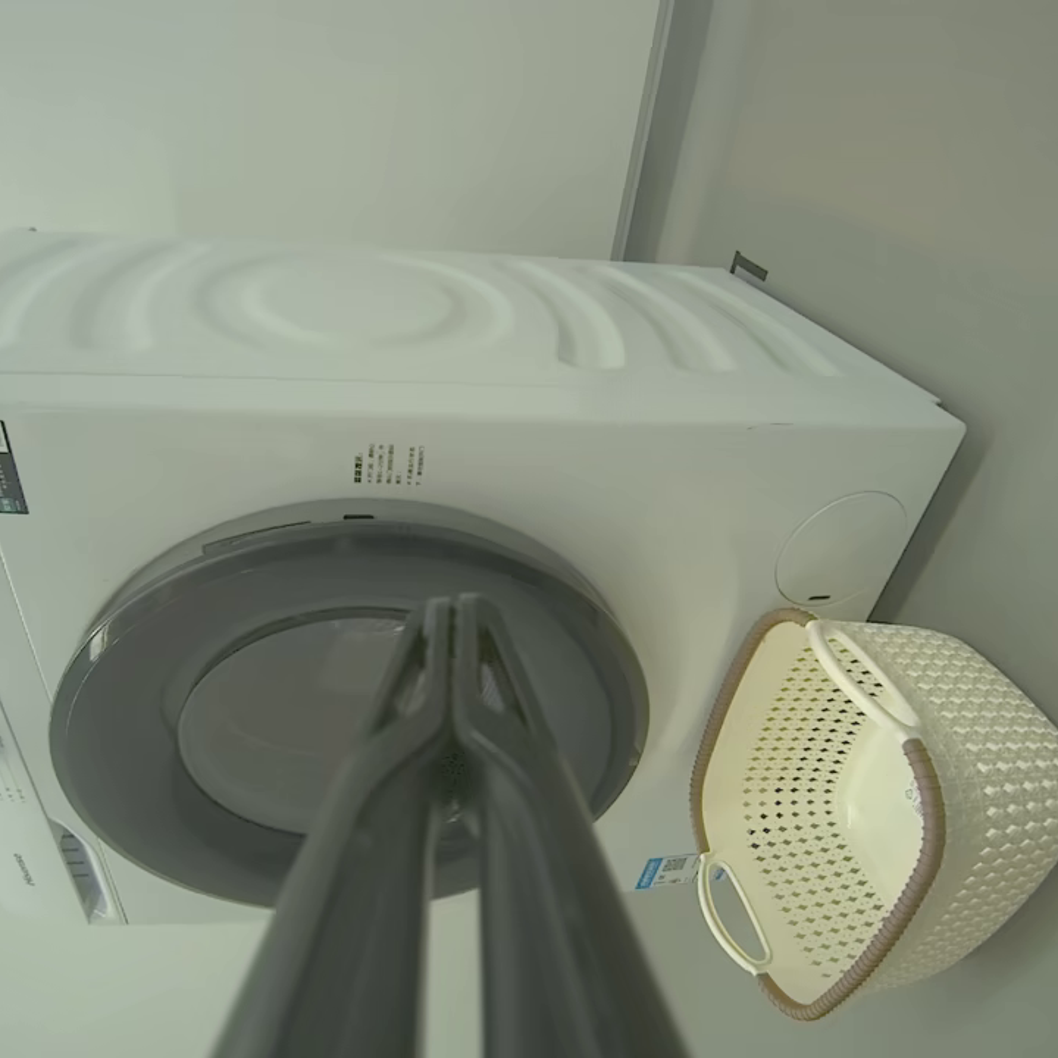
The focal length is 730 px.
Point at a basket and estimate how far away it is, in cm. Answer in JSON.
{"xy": [885, 773], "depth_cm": 62.9}
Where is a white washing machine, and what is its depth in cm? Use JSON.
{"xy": [153, 453], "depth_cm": 43.6}
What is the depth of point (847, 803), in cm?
66.5
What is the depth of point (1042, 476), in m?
0.486
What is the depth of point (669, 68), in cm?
94.9
